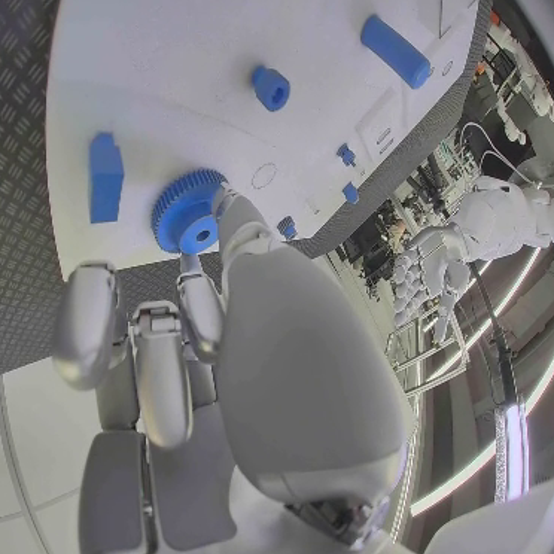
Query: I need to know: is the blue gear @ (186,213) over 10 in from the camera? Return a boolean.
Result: False
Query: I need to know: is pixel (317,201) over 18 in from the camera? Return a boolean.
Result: False
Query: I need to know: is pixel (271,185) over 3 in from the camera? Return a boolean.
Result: True
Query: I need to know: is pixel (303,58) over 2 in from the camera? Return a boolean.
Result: True
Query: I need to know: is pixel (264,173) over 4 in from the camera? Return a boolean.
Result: True
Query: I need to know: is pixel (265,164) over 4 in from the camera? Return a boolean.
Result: True
